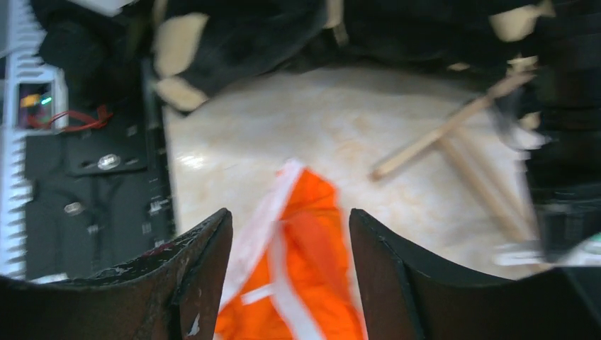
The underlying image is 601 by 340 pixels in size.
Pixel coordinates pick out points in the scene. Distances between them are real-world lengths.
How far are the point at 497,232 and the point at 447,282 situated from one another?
436mm

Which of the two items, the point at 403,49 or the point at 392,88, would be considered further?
the point at 392,88

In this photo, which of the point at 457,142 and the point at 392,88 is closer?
the point at 457,142

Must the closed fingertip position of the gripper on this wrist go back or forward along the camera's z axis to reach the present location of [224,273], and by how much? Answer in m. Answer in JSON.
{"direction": "back", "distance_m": 0.026}

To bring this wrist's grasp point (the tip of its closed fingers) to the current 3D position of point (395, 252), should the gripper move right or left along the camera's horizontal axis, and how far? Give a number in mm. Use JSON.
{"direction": "right", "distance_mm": 32}

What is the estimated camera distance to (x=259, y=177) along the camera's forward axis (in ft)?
1.12

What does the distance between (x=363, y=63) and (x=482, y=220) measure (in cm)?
28.1

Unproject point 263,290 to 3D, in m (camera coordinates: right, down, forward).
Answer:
(-0.036, 0.112, 0.291)

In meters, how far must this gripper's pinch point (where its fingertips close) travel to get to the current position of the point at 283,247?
0.17

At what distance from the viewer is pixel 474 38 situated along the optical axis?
0.38 metres

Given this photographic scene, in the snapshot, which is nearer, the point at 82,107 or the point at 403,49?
the point at 82,107

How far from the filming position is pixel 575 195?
228 millimetres

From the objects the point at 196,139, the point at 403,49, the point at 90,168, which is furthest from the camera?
the point at 403,49

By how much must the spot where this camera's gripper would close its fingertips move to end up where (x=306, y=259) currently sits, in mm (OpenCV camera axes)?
(10, 67, 156)

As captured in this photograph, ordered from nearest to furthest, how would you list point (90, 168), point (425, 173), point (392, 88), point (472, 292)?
point (472, 292) → point (90, 168) → point (425, 173) → point (392, 88)

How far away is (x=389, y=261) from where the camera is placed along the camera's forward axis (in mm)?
85

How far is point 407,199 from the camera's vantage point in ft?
1.29

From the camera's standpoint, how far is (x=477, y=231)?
40.7 cm

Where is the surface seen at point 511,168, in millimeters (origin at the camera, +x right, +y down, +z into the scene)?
(329, -5, 475)

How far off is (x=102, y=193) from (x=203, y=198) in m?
0.09

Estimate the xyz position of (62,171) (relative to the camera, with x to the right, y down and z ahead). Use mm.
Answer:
(-218, 0, 276)

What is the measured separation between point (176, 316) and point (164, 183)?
257 mm

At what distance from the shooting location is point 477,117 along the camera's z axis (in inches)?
19.51

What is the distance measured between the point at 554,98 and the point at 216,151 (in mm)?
303

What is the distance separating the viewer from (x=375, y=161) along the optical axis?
399 mm

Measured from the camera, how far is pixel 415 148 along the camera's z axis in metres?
0.40

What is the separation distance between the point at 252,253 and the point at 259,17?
219 mm
